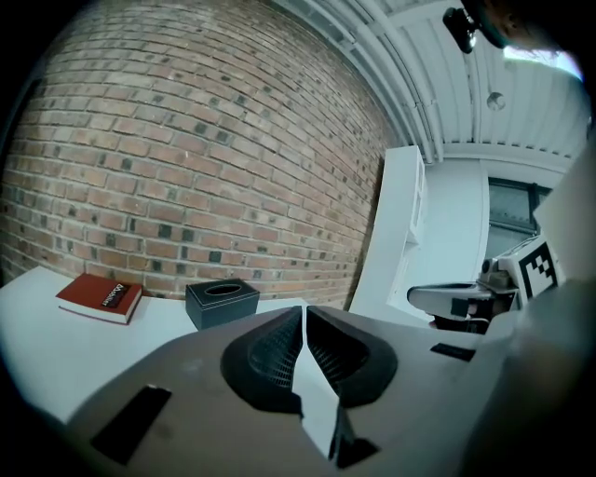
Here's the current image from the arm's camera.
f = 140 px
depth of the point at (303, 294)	73.1 cm
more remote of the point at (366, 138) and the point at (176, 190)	the point at (366, 138)
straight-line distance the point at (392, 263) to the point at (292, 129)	92.8 cm
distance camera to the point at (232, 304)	34.6 cm
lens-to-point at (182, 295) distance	38.4 cm
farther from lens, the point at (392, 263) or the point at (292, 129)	the point at (392, 263)
